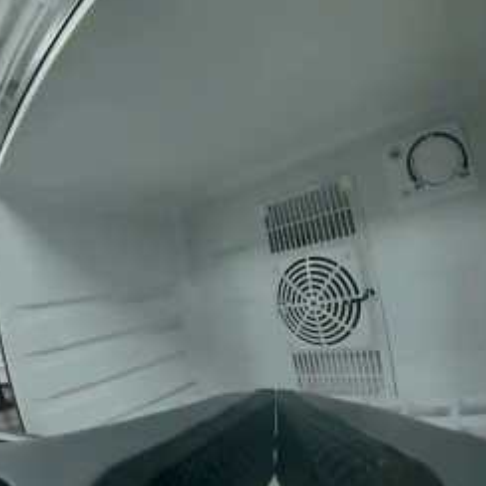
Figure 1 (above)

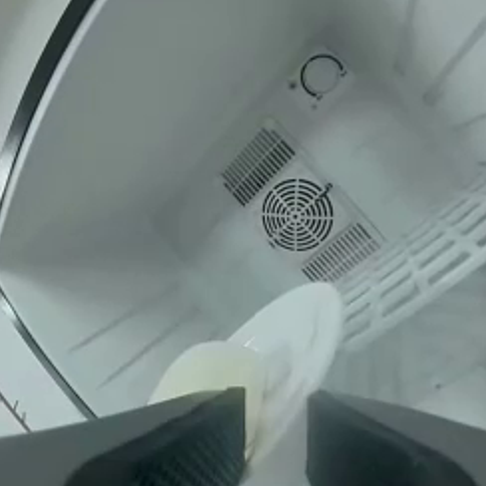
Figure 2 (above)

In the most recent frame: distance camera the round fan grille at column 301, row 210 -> It's about 32 cm away.
